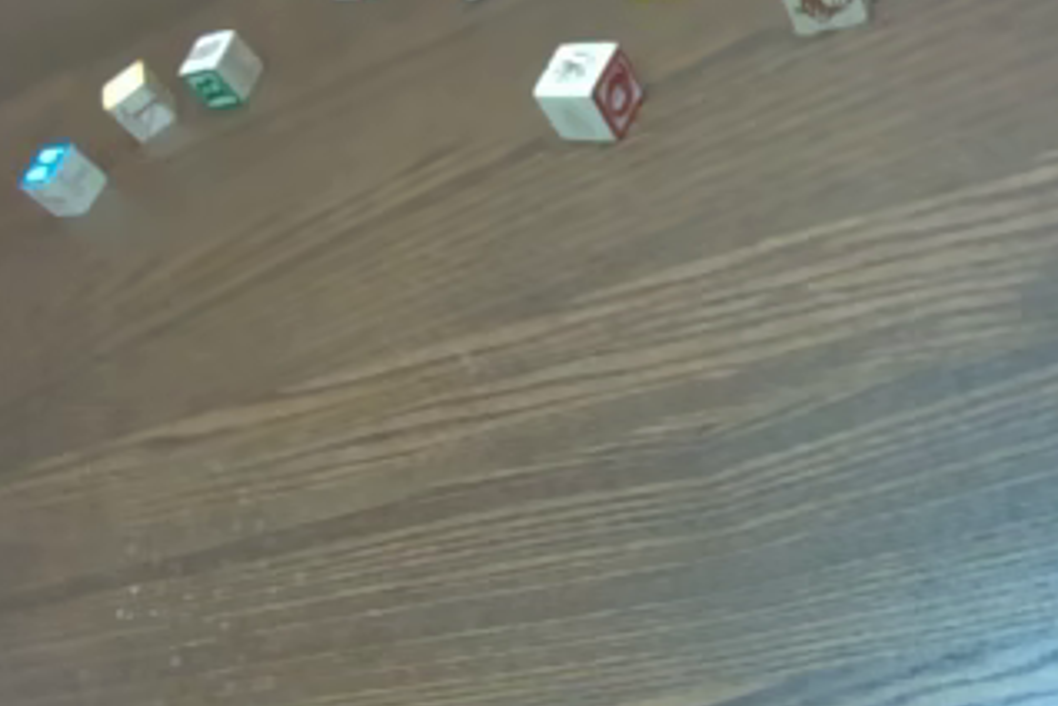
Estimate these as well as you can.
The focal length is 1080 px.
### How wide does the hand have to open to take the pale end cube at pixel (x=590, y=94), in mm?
45 millimeters

